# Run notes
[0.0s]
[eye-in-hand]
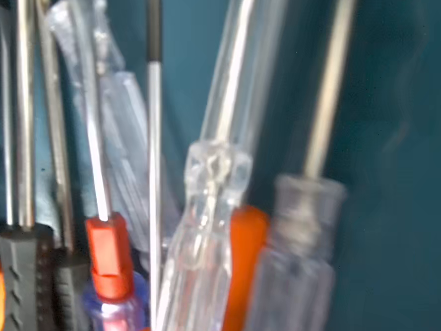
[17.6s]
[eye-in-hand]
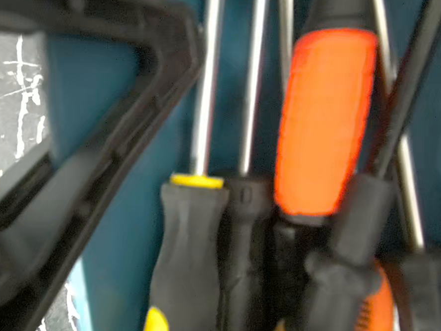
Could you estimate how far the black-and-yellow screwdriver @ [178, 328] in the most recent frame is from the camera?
roughly 8.0 centimeters

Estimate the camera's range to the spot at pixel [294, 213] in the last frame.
roughly 8.9 centimeters

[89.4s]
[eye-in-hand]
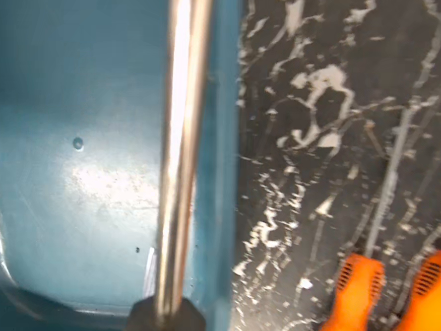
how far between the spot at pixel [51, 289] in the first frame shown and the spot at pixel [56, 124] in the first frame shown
roughly 4.6 centimeters

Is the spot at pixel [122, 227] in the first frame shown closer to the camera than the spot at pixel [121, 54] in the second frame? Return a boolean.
false

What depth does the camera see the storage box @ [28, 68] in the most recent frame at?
roughly 18.0 centimeters

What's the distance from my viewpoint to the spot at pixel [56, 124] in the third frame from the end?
roughly 8.7 centimeters

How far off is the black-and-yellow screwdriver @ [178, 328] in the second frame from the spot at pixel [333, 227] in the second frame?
roughly 4.5 centimeters

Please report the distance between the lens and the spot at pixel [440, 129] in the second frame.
roughly 9.9 centimeters

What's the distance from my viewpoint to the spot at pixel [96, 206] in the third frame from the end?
roughly 9.8 centimeters

